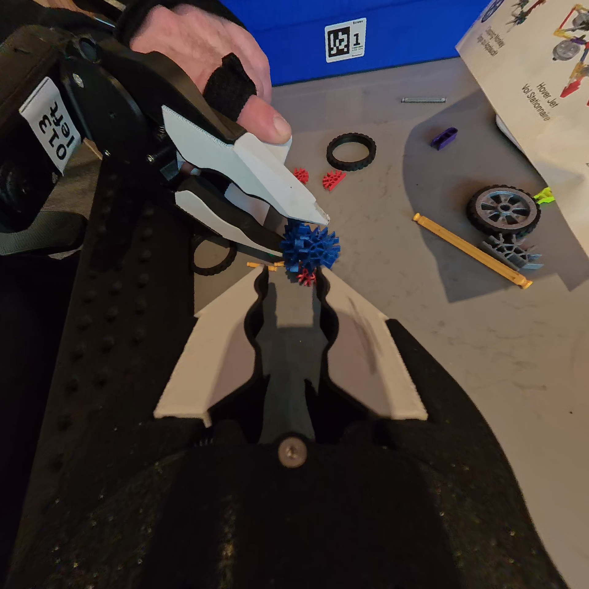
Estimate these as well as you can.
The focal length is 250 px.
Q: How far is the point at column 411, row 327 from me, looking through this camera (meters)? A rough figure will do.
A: Estimated at 0.16 meters.
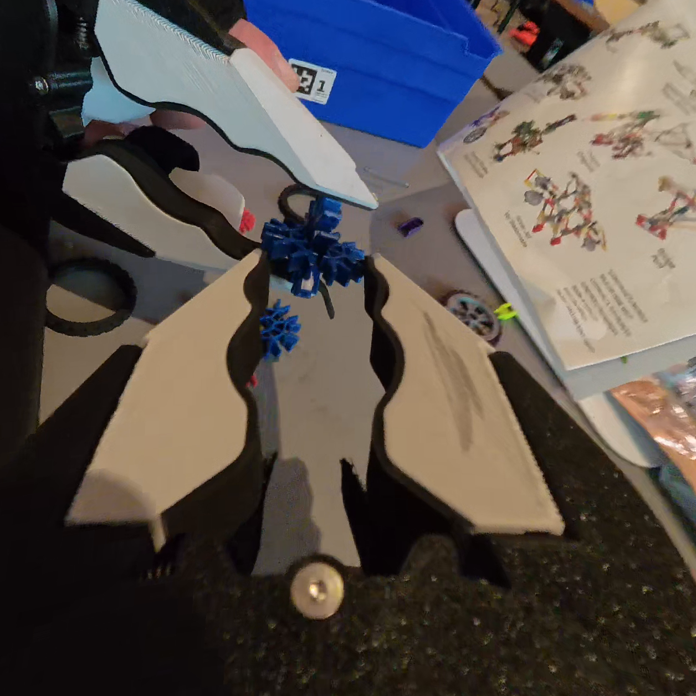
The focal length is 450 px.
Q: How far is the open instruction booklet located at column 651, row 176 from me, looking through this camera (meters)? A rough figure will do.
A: Estimated at 0.20 meters.
